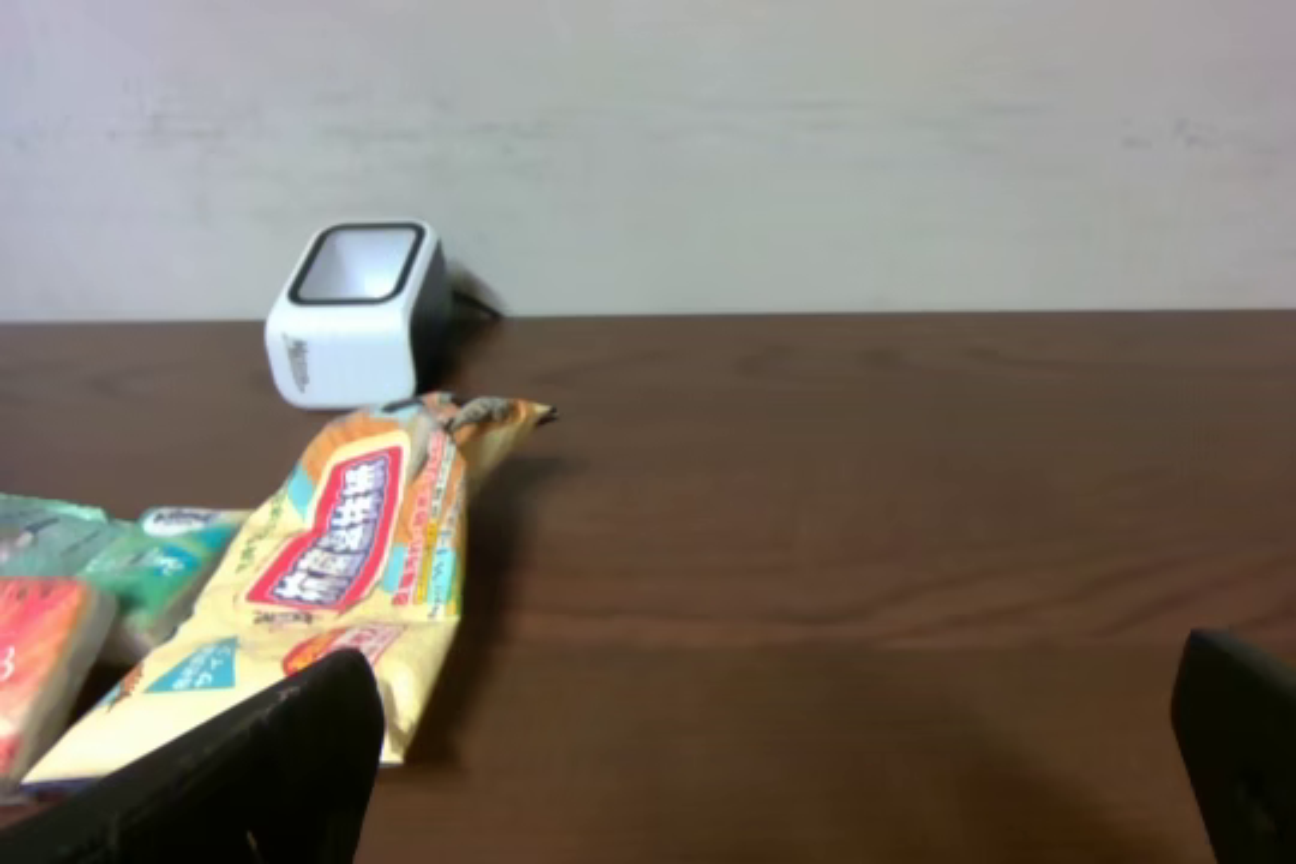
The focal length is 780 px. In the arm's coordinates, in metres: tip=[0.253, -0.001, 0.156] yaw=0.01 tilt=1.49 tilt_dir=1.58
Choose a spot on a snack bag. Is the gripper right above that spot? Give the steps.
Snack bag: pixel (339, 577)
Spot straight below the gripper: below the image
Error right in the image: about -0.170 m
Error up in the image: about 0.171 m
Image right, in the arm's axes = (cos(yaw), sin(yaw)) = (cos(0.01), sin(0.01)) = (1.000, 0.010)
Image up, in the arm's axes = (-sin(yaw), cos(yaw)) = (-0.010, 1.000)
Move = error right * image right + error up * image up = -0.170 * (1.000, 0.010) + 0.171 * (-0.010, 1.000) = (-0.172, 0.169) m
Target = tip + move = (0.253, -0.001) + (-0.172, 0.169) = (0.081, 0.168) m
Distance to move = sqrt((-0.172)^2 + 0.169^2) = 0.241 m
Lined up (within 0.02 m)? 0.241 >= 0.02, so no
